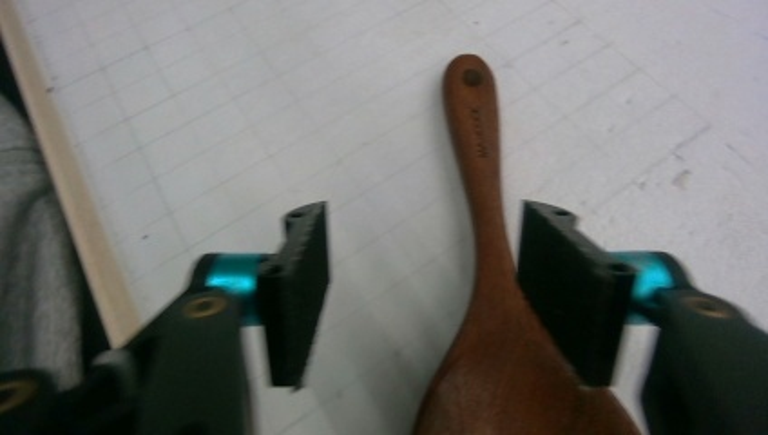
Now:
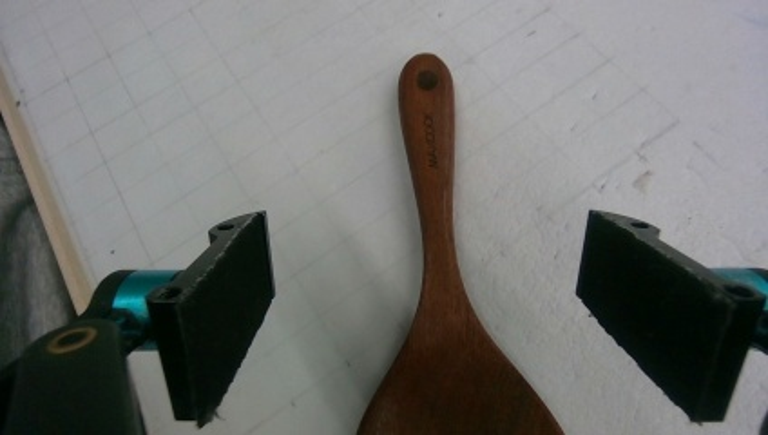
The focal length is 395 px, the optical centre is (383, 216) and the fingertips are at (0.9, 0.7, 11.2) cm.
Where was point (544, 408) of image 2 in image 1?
[610, 398]
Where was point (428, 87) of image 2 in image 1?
[473, 84]
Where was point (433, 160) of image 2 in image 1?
[483, 151]
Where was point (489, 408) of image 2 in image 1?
[552, 396]
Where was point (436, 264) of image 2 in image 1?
[492, 249]
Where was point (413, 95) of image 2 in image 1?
[459, 90]
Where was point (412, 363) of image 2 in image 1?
[471, 348]
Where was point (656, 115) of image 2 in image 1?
[689, 119]
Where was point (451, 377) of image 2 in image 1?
[512, 363]
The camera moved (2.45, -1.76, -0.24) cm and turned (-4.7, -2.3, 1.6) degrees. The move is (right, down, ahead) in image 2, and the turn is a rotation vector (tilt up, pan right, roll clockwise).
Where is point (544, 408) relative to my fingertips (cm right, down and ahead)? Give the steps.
Match in image 1: (610, 398)
Lens distortion: small
Without the rotation = (610, 398) rotated by (4.7, 2.3, -1.6) degrees = (628, 357)
Shift in x = 628 − 544 = 84 px
Pixels from centre = 628 − 383 = 245 px
Depth = (focal length × move right − pixels from centre × move ahead) / shift = (395 × 2.45 − 245 × (-0.24)) / 84 = (967.75 − (-58.8)) / 84 = 1026.55 / 84 = 12.2 cm
Right of the camera = (x − centre x) × depth / focal length = (544 − 383) × 12.2 / 395 = 5.0 cm
Down from the camera = (y − centre y) × depth / focal length = (408 − 216) × 12.2 / 395 = 5.9 cm
From the fingertips = (right, down, depth) − fingertips = (5.0, 5.9, 12.2) − (0.9, 0.7, 11.2) = (4.1, 5.2, 1.0) cm
Between the fingers? no
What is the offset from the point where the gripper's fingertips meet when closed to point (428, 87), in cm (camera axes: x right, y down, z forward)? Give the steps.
Match in image 1: (473, 84)
Lens distortion: small
Without the rotation = (473, 84) rotated by (4.7, 2.3, -1.6) degrees = (489, 42)
Shift in x = 489 − 428 = 61 px
Pixels from centre = 489 − 383 = 106 px
Depth = (focal length × move right − pixels from centre × move ahead) / shift = (395 × 2.45 − 106 × (-0.24)) / 61 = (967.75 − (-25.44)) / 61 = 993.19 / 61 = 16.3 cm
Right of the camera = (x − centre x) × depth / focal length = (428 − 383) × 16.3 / 395 = 1.9 cm
Down from the camera = (y − centre y) × depth / focal length = (87 − 216) × 16.3 / 395 = -5.3 cm
From the fingertips = (right, down, depth) − fingertips = (1.9, -5.3, 16.3) − (0.9, 0.7, 11.2) = (1.0, -6.0, 5.1) cm
Between the fingers? no
